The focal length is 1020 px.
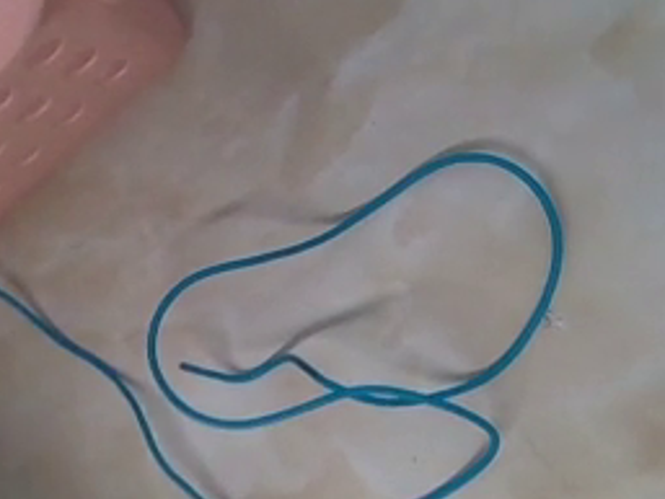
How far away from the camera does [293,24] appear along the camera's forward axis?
0.238 metres

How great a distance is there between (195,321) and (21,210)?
2.22 inches

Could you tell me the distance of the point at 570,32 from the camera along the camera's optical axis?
222 mm

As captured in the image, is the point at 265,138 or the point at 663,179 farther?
the point at 265,138

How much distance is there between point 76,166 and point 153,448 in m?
0.074

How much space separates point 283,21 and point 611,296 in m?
0.094

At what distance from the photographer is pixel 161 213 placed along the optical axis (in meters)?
0.246

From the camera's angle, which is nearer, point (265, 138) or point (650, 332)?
point (650, 332)

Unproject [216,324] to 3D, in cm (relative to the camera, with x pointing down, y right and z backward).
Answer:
(1.8, -2.8, -24.2)

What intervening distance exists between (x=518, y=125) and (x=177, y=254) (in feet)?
0.274

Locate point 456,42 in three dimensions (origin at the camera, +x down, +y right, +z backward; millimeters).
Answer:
(-44, 26, -228)

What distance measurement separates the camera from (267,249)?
0.784ft

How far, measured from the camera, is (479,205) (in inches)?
8.91

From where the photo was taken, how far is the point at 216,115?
0.796 ft

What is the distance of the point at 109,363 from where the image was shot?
250 millimetres

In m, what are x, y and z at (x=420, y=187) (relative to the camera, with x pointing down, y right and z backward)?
(-0.013, 0.019, -0.230)

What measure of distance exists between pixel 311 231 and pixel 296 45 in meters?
0.043

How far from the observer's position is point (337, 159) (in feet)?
0.770

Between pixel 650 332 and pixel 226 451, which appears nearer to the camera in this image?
pixel 650 332

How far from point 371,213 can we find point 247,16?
0.181 feet

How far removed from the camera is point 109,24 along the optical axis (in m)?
0.196
